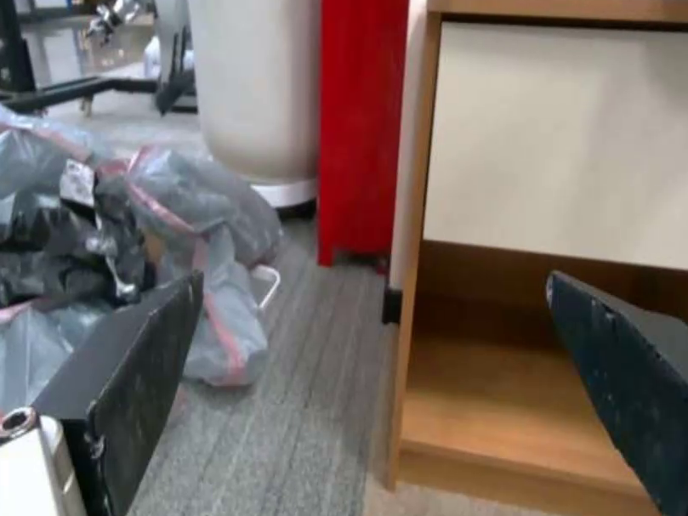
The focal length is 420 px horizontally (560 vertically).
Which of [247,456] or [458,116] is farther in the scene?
[247,456]

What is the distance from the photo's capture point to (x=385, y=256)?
3.195 ft

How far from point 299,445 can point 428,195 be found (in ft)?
1.144

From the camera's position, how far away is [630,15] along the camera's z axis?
1.036ft

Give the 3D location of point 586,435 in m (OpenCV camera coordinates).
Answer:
(0.307, 0.169, 0.526)

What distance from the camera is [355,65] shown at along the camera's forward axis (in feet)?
2.715

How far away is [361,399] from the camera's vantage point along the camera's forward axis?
66.8 centimetres

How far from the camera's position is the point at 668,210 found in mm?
361

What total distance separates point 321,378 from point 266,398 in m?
0.096

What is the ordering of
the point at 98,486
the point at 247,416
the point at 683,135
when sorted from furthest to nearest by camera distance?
the point at 247,416
the point at 683,135
the point at 98,486

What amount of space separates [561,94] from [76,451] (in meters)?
0.377

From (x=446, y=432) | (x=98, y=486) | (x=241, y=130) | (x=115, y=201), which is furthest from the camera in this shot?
(x=241, y=130)

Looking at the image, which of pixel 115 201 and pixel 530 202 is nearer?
pixel 530 202

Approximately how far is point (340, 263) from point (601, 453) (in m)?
0.602

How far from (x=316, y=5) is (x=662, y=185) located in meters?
0.777

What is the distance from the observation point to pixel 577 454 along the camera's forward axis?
0.503m

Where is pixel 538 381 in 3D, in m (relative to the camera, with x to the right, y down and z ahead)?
(0.280, 0.133, 0.600)

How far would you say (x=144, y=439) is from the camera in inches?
3.53

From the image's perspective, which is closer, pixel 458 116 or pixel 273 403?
pixel 458 116

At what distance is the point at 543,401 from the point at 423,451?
0.184 meters

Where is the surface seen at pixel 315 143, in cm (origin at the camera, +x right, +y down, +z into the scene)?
(-7.4, -22.1, 108.0)

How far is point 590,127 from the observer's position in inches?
13.79

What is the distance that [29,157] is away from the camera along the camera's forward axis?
869 mm
